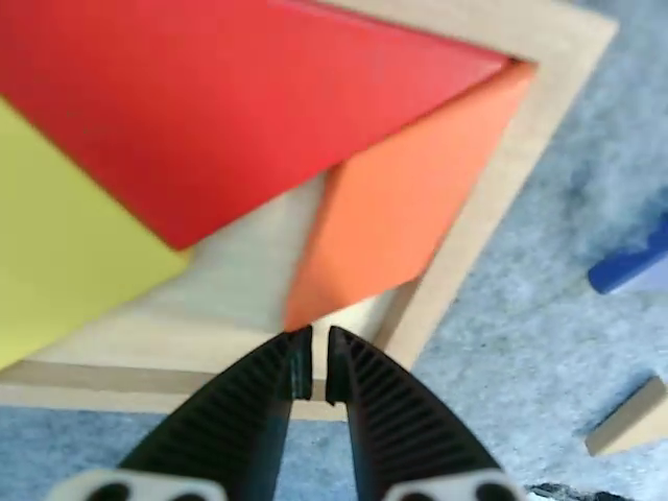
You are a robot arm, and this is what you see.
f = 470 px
What distance separates the red triangle at column 231, row 103 from the camera?
76 mm
From the red triangle at column 231, row 103, how far is point column 90, row 127?
23 mm
What's the depth of point column 90, row 127 in this frame?
76 mm
